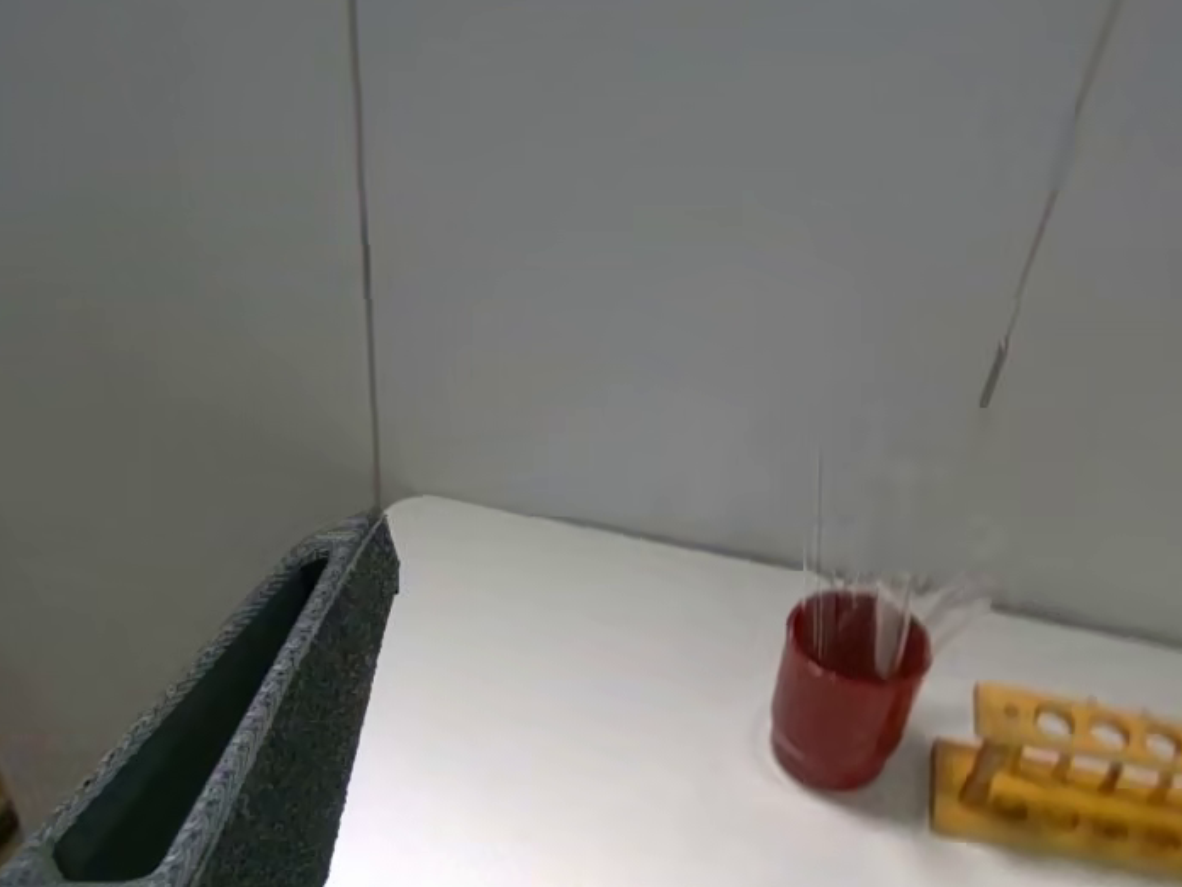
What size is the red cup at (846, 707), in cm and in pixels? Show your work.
True size ≈ 11.3 cm
Edges: (831, 791), (867, 594)
Size in the image = √((867 - 831)² + (791 - 594)²) = 200 px
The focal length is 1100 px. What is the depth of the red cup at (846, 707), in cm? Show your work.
Depth = focal length × true size / size in the image = 1100 × 11.3 / 200 = 62.1 cm
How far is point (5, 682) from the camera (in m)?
1.048
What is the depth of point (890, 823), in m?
0.605
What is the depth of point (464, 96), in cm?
62.8
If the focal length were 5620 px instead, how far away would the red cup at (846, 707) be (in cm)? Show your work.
Depth = focal length × true size / size in the image = 5620 × 11.3 / 200 = 317.5 cm
